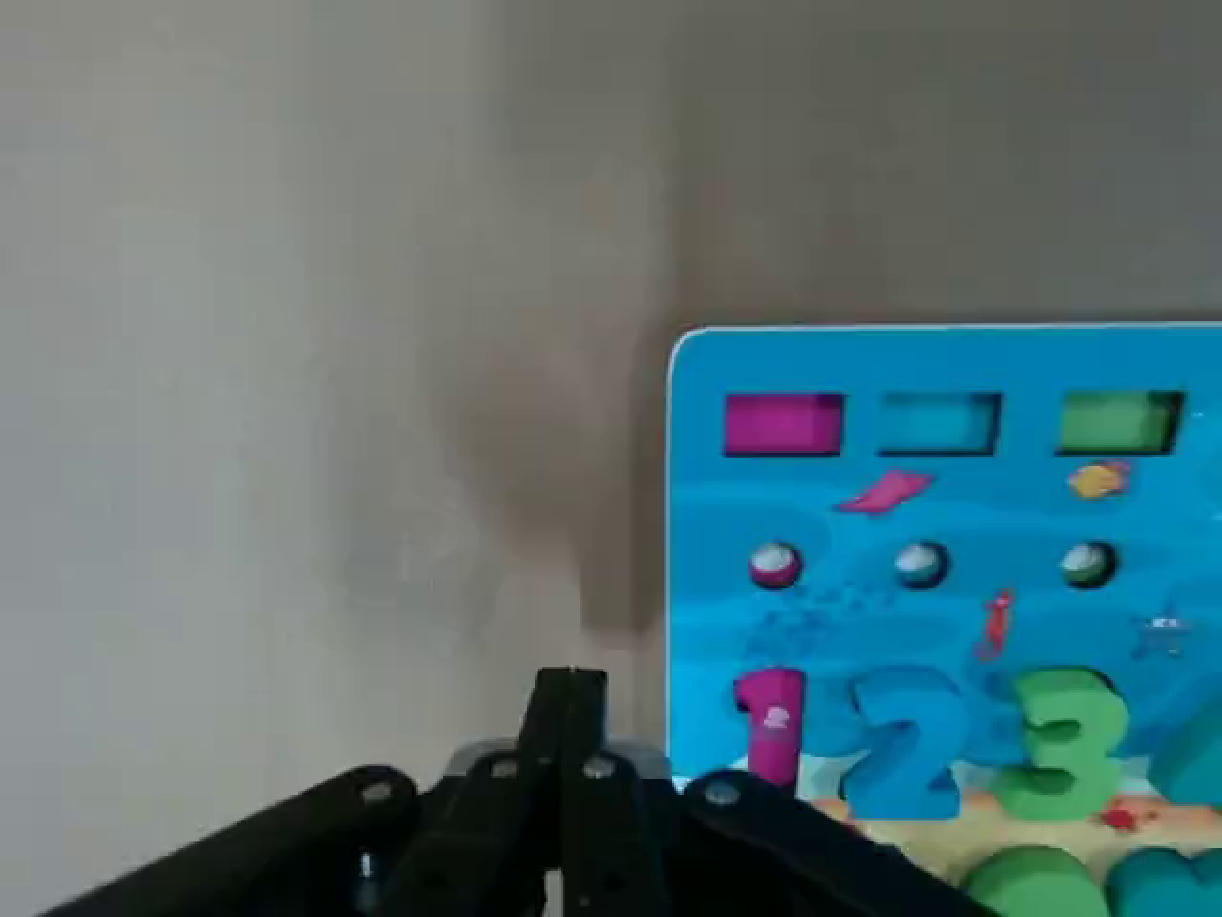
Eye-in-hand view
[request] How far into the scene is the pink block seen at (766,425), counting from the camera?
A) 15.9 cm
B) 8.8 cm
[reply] A
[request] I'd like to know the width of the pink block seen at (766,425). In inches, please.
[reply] 0.5 in
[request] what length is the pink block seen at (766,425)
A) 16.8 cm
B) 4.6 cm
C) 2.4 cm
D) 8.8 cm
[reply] C
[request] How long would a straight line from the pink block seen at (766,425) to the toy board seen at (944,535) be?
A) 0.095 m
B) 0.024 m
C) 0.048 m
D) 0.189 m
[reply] C
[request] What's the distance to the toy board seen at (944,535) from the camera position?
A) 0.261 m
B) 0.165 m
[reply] B
